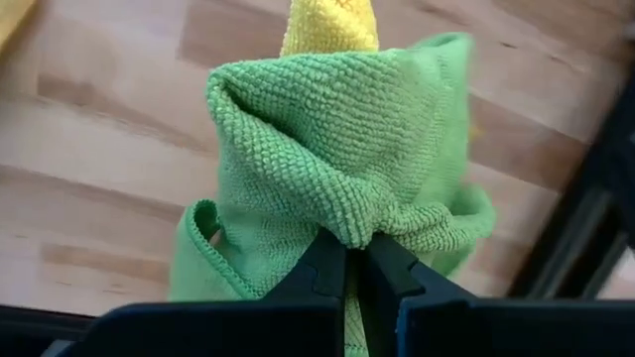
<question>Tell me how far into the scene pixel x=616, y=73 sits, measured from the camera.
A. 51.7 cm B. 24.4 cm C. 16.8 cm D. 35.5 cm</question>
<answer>B. 24.4 cm</answer>
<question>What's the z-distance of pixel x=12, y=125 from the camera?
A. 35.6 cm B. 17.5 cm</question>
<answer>B. 17.5 cm</answer>
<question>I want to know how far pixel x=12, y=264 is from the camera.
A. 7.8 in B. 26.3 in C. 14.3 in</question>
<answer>A. 7.8 in</answer>
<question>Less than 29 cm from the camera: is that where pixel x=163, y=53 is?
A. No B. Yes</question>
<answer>B. Yes</answer>
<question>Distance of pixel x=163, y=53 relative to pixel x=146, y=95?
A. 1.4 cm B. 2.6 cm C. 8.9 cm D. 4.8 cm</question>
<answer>B. 2.6 cm</answer>
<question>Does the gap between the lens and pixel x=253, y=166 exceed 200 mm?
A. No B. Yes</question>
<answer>A. No</answer>
